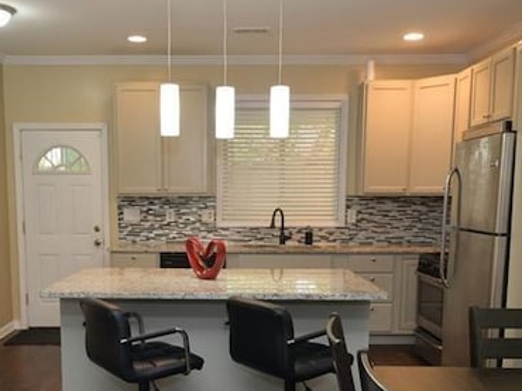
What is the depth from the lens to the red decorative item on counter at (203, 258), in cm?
333.0
